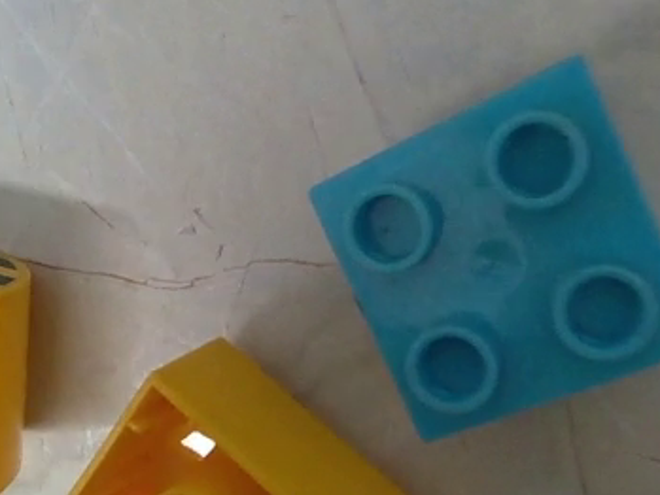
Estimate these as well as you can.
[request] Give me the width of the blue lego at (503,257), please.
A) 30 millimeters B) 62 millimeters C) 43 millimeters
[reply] A
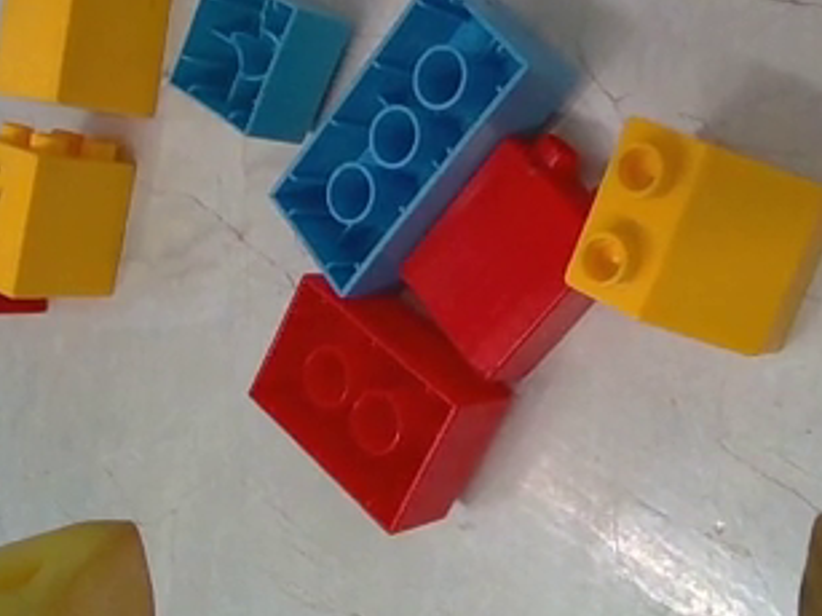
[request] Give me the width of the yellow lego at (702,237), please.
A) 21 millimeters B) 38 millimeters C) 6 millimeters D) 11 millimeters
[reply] B
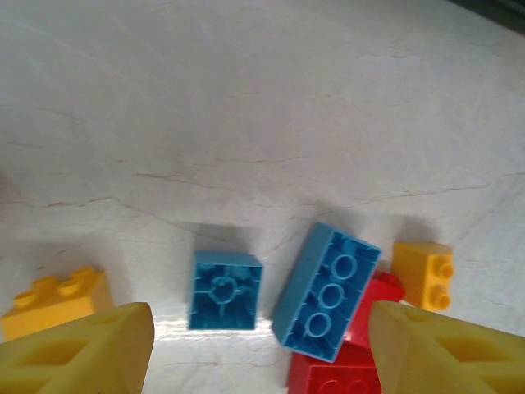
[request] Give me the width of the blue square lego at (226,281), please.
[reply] 31 millimeters.
